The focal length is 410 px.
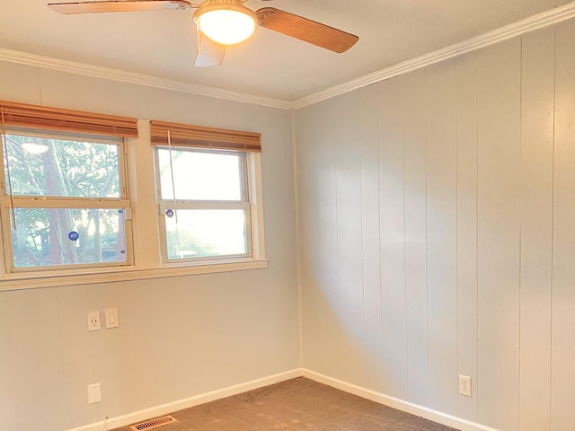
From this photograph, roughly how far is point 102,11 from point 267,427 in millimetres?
2420

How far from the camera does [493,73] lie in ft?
7.43

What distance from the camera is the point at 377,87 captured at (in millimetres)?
2838

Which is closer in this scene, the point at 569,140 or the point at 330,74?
the point at 569,140

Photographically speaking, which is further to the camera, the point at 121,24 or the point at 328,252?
the point at 328,252

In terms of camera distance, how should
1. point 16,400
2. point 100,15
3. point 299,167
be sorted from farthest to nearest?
point 299,167, point 16,400, point 100,15

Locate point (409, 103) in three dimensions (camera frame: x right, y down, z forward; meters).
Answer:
(0.80, -0.73, 2.66)

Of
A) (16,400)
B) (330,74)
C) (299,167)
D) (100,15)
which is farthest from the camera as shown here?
(299,167)

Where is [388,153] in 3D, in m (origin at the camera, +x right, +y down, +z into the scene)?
(0.69, -0.42, 2.79)

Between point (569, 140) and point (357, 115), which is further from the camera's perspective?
point (357, 115)

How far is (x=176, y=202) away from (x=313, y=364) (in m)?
1.75

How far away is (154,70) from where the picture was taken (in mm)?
2658

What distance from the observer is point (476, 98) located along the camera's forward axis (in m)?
2.34

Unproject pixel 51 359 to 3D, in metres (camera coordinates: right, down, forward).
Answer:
(-1.40, 0.86, 2.42)

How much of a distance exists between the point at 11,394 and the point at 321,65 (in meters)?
2.70

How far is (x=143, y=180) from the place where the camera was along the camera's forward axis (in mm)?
2756

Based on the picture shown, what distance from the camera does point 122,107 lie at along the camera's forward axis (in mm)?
2697

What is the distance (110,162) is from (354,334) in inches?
83.5

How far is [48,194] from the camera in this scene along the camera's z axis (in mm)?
2475

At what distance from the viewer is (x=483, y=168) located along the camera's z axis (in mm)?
2318

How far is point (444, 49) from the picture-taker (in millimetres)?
2434

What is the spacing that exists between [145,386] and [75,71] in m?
2.08

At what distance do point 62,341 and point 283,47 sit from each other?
2194 millimetres
